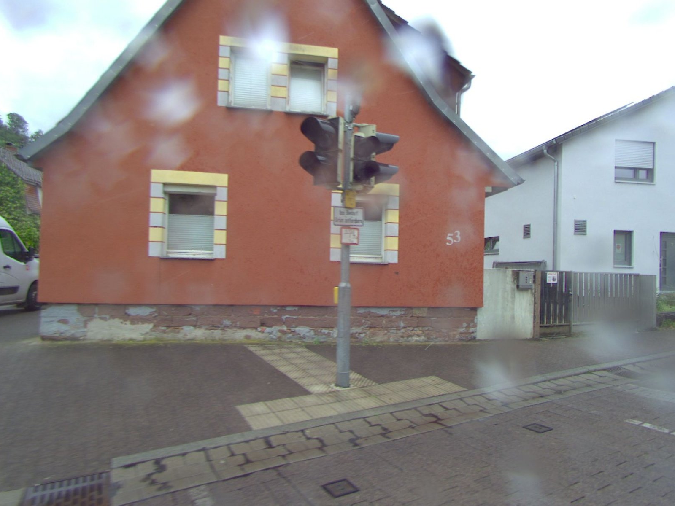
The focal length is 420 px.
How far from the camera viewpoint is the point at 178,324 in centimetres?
694

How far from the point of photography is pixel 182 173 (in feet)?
22.8

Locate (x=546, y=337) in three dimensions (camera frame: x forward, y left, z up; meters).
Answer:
(8.39, -4.22, -1.65)

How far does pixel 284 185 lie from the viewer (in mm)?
7276

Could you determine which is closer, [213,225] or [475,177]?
[213,225]

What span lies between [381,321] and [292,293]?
5.57ft

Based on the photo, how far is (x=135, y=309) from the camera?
683cm

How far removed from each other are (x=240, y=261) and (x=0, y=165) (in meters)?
31.7

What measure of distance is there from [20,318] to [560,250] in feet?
51.6

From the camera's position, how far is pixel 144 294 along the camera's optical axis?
22.4ft

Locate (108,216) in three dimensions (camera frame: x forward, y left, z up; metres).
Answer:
(6.73, 3.72, 0.56)

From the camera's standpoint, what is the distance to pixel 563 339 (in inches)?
322

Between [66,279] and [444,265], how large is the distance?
6.41m

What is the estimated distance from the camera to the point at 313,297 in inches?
287

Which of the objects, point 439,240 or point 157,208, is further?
point 439,240

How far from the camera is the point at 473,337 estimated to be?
25.9 ft

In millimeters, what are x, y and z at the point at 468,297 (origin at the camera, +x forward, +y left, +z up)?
(7814, -2472, -809)

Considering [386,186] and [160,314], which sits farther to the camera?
[386,186]

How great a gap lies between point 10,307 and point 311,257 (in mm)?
9197

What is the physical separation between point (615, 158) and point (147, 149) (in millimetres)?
15402

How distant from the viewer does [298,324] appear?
23.8ft
